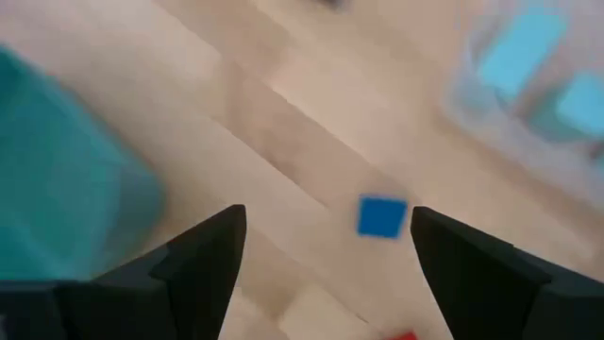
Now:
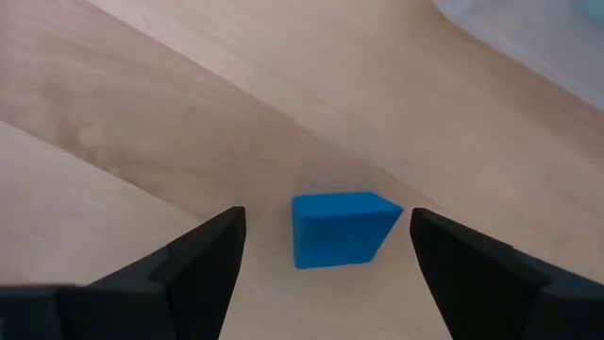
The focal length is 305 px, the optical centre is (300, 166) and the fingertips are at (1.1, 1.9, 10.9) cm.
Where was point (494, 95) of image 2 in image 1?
[471, 159]
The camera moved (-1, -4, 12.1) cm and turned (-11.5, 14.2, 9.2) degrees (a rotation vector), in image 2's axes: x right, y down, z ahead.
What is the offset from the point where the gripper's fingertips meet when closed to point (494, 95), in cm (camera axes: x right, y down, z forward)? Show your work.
Match in image 1: (471, 159)
Lens distortion: small
Without the rotation = (471, 159) rotated by (11.5, -14.2, -9.2) degrees = (378, 80)
Parallax in x = 378 − 494 = -116 px
Pixels from centre = 378 − 300 = 78 px
Depth = (focal length × move right − pixels from centre × move ahead) ÷ parallax = (305 × (-1) − 78 × 12.1) ÷ (-116) = (-305 − 943.8) ÷ (-116) = -1248.8 ÷ (-116) = 10.8 cm
Right of the camera = (x − centre x) × depth ÷ focal length = (494 − 300) × 10.8 ÷ 305 = 6.9 cm
Down from the camera = (y − centre y) × depth ÷ focal length = (95 − 166) × 10.8 ÷ 305 = -2.5 cm
Offset = (right, down, depth) − fingertips = (6.9, -2.5, 10.8) − (1.1, 1.9, 10.9) = (5.8, -4.4, -0.1) cm
Would closing now pinch that exact spot? no
